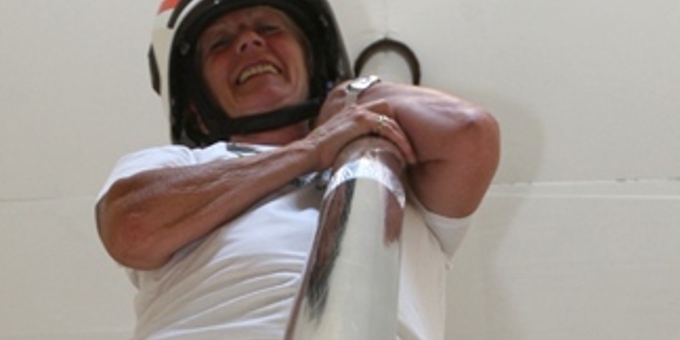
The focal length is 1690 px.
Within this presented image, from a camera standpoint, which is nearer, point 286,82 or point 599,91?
point 286,82

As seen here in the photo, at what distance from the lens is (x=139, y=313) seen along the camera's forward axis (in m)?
2.85

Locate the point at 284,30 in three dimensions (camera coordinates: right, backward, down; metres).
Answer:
(-0.10, -3.19, -0.26)

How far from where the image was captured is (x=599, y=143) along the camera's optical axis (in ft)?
12.4

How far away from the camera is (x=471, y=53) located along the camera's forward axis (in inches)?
149

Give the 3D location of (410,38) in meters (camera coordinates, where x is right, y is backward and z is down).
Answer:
(0.16, -3.78, -0.29)

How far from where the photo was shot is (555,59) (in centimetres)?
377

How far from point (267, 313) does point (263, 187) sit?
0.90ft

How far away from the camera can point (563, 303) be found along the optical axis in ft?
12.5

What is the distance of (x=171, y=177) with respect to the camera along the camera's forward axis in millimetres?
2805

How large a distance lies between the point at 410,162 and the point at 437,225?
0.52 feet

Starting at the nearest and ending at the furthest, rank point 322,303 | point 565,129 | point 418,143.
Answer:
point 322,303
point 418,143
point 565,129

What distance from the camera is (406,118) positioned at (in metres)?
2.72

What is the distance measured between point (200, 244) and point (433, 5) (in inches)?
46.2

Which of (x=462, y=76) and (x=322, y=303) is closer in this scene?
(x=322, y=303)

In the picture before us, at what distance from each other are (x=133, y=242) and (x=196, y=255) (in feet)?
0.35

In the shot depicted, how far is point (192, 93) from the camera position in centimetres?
321

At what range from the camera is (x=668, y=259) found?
3783 millimetres

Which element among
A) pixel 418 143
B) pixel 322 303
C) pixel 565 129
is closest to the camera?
pixel 322 303

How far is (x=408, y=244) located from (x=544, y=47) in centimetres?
114

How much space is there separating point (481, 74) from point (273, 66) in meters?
0.76

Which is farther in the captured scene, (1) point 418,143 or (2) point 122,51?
(2) point 122,51

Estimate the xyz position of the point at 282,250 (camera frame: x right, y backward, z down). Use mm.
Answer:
(-91, -2654, 127)
